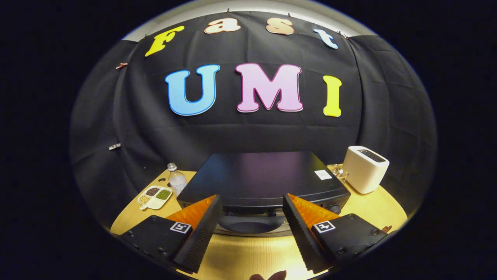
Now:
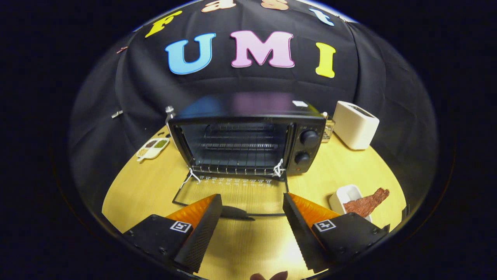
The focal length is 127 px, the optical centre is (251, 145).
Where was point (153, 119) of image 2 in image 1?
[153, 159]
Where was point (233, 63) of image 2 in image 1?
[239, 107]
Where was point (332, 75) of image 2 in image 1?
[339, 113]
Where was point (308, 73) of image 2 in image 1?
[315, 113]
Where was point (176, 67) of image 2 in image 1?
[177, 105]
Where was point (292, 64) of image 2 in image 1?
[300, 107]
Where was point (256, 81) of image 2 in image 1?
[264, 128]
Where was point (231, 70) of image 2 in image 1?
[236, 114]
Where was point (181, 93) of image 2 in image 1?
[183, 138]
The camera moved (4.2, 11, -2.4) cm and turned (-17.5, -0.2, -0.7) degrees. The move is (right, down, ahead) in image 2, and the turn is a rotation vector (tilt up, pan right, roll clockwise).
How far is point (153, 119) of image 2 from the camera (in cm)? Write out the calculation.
Match in image 1: (153, 159)
Lens distortion: too large to triangulate
Depth: about 67.0 cm
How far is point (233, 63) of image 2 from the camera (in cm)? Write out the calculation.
Match in image 1: (239, 107)
Lens distortion: too large to triangulate
Depth: about 55.3 cm
